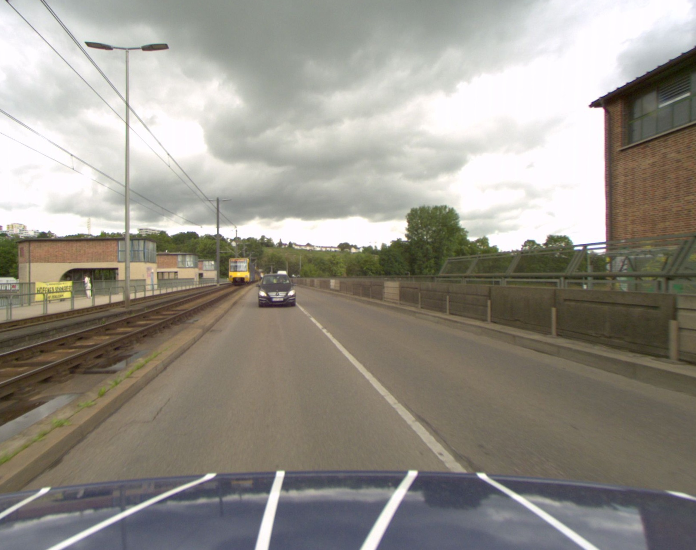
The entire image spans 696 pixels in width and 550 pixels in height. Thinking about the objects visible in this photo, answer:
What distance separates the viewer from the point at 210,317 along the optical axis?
1346 cm

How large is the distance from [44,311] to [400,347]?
652 inches

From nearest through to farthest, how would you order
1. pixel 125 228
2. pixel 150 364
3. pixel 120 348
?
pixel 150 364, pixel 120 348, pixel 125 228

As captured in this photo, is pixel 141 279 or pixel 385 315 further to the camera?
pixel 141 279

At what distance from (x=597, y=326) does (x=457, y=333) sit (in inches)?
147

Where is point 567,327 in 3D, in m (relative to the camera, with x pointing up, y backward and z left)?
(-0.92, -7.68, -3.72)

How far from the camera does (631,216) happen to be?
18.0m

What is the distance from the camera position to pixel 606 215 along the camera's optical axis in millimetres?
18999

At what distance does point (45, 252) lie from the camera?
34.7 m

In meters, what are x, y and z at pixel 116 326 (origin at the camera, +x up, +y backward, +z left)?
(-1.46, -10.12, 6.62)

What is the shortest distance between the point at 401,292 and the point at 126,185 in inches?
445

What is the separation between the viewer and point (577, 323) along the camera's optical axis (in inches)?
294

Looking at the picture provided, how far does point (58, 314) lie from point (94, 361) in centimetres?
1213

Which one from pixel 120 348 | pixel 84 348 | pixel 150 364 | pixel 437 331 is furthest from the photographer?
pixel 437 331

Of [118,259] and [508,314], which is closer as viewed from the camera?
[508,314]

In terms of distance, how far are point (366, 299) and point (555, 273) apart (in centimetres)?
1095

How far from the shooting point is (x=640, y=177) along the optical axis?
57.9ft

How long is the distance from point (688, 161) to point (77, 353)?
19890 mm

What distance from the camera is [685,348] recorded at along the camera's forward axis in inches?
227

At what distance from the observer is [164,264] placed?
62311 mm

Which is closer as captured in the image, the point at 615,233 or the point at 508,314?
the point at 508,314

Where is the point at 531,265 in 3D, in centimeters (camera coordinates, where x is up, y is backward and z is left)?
(24, -1174, -479)

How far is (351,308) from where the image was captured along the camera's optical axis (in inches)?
714
